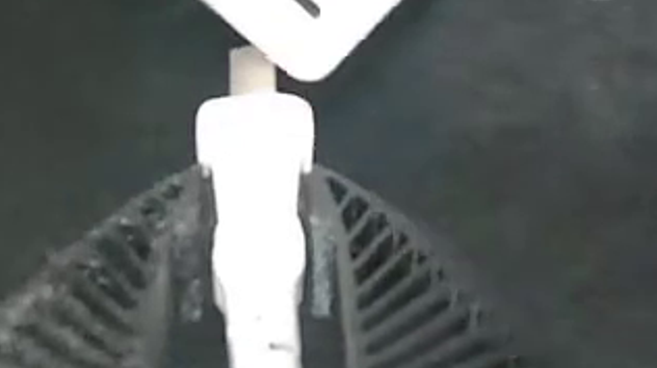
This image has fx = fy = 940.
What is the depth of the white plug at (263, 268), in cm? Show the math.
Real size ≈ 1.2 cm
Endpoints: (213, 268), (304, 268)
Size in the image = 304 - 213 = 91 px
Depth = focal length * real size / size in the image = 940 * 1.2 / 91 = 12.4 cm
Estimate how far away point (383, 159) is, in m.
0.149
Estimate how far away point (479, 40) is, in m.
0.145
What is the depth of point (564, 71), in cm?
14.6
